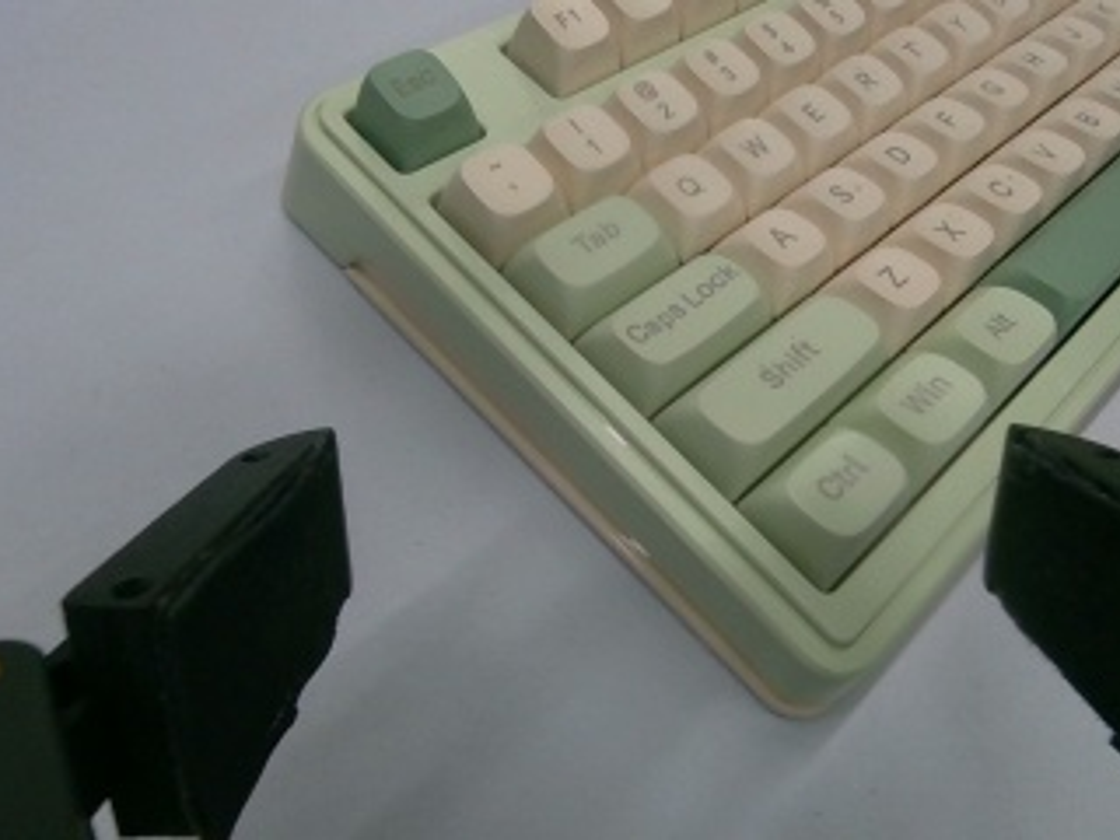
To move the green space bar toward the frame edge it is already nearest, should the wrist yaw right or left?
left

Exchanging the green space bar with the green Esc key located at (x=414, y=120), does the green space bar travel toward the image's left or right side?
left

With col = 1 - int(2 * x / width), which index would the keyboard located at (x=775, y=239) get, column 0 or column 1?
column 0

